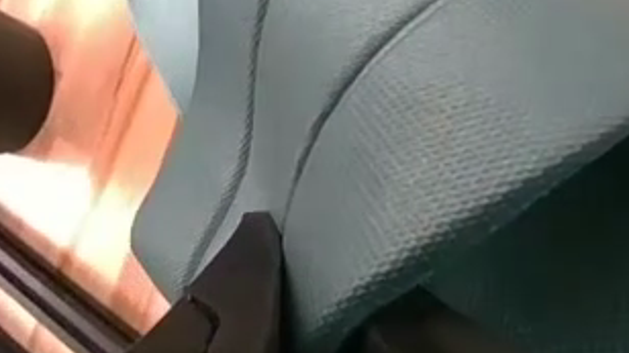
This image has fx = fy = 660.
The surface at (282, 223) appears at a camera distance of 10 cm.
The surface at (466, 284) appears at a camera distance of 11 cm.
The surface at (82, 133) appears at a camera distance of 37 cm.
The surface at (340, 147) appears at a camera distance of 9 cm.
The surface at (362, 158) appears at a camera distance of 9 cm.
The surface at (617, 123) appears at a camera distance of 8 cm.
